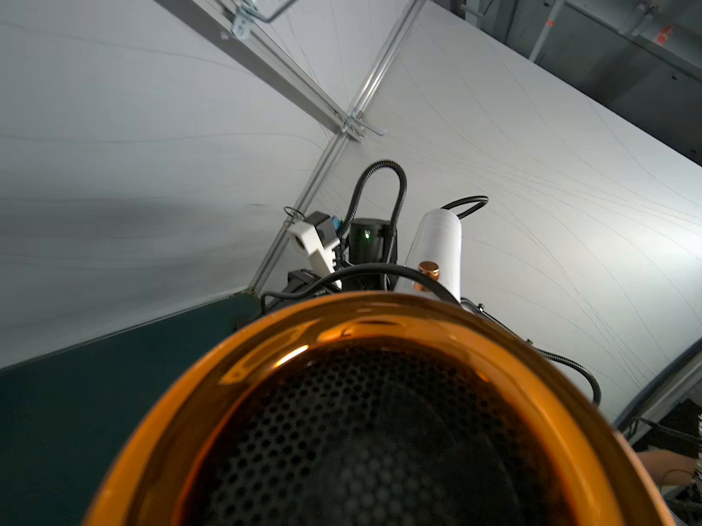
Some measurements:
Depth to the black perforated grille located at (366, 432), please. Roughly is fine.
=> The black perforated grille located at (366, 432) sits about 0.07 m away.
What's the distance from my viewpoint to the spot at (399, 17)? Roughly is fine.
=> About 0.73 m from the camera.
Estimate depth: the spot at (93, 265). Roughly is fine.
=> About 0.50 m.
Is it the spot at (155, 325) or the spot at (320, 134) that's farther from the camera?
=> Farther: the spot at (320, 134)
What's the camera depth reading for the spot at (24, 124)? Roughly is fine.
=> Looks like 0.32 m.
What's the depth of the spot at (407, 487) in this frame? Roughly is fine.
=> It's roughly 0.06 m from the lens.
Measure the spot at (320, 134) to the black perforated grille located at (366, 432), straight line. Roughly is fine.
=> 0.80 m or so.
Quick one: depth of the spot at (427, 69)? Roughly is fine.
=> Roughly 0.76 m from the viewpoint.
